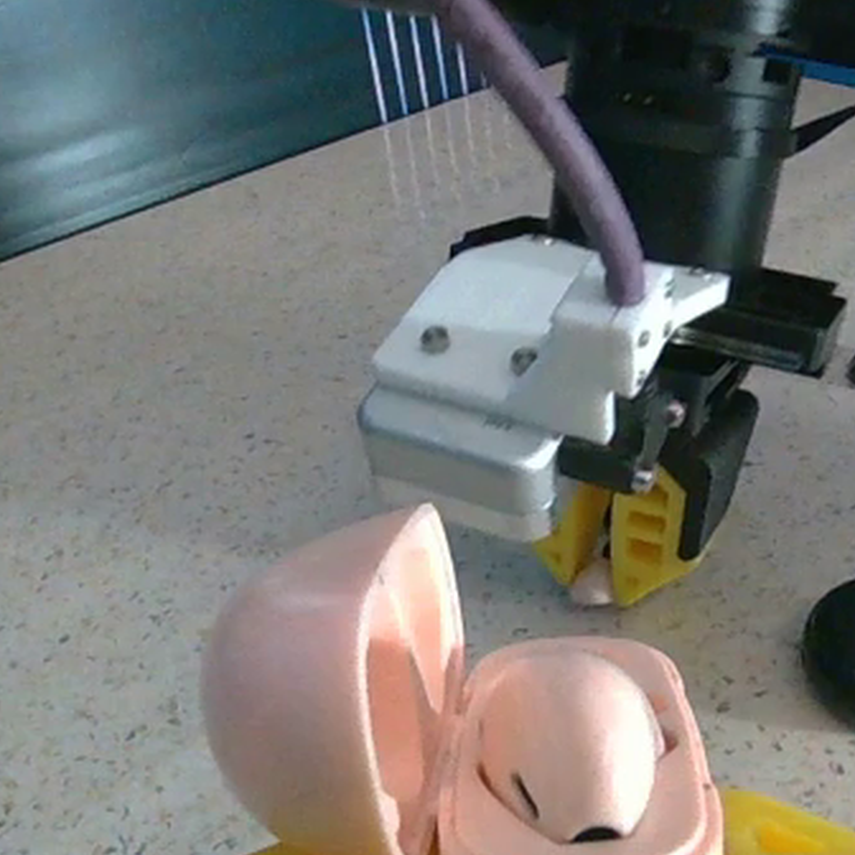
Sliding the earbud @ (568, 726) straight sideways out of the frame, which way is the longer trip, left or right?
left
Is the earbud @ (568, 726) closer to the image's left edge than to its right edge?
no
